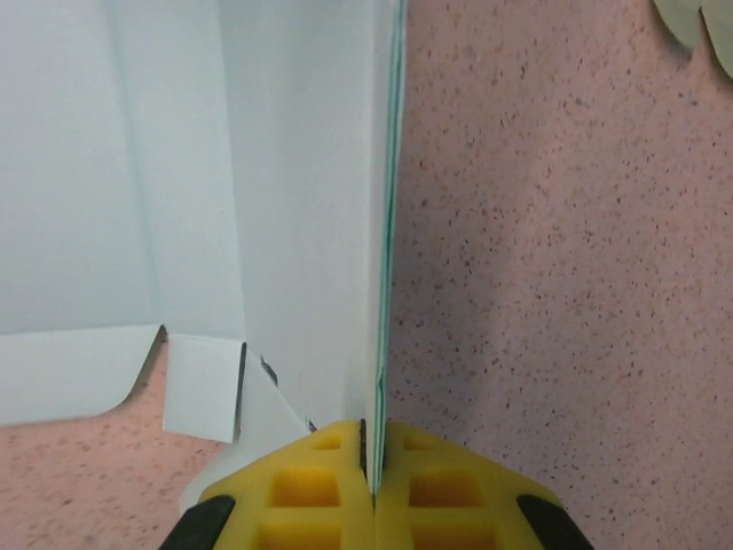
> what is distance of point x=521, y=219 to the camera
Approx. 249 mm
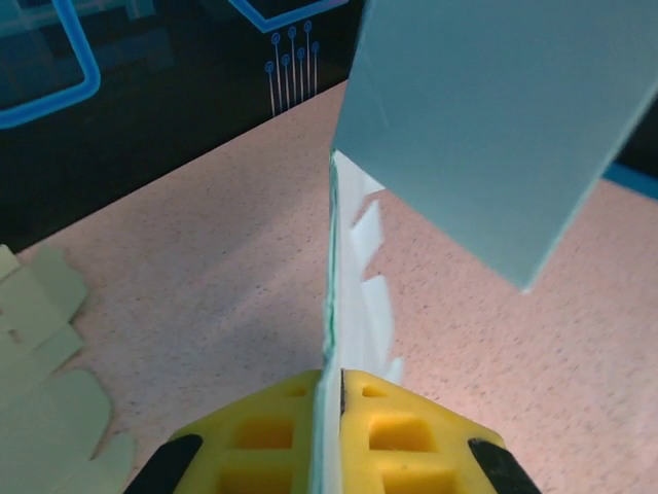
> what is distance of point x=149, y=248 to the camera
Approx. 497 mm
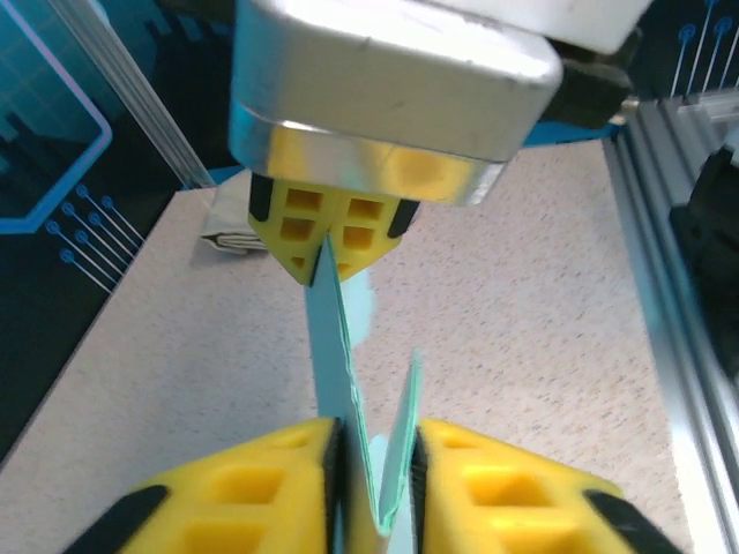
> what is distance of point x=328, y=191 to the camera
Approx. 132 mm
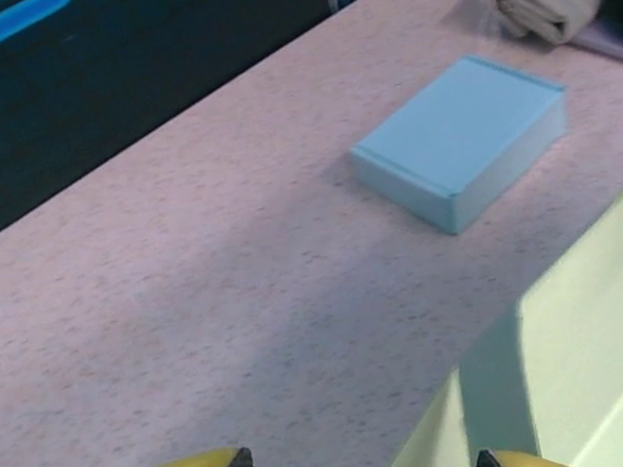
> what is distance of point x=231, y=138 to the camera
Approx. 572 mm
